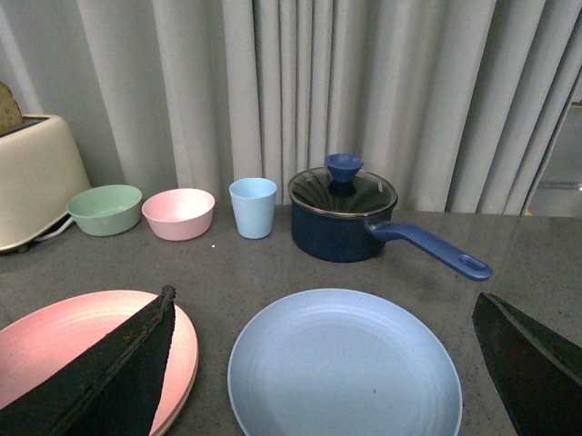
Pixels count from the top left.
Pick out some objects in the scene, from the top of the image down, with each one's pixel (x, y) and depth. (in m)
1. grey curtain: [459, 104], 0.581 m
2. bread slice: [11, 116], 0.571 m
3. cream toaster: [42, 168], 0.582 m
4. light blue cup: [253, 200], 0.560 m
5. green bowl: [106, 210], 0.671 m
6. pink bowl: [183, 213], 0.668 m
7. dark blue saucepan: [334, 213], 0.500 m
8. pink plate: [37, 345], 0.392 m
9. light blue plate: [329, 361], 0.389 m

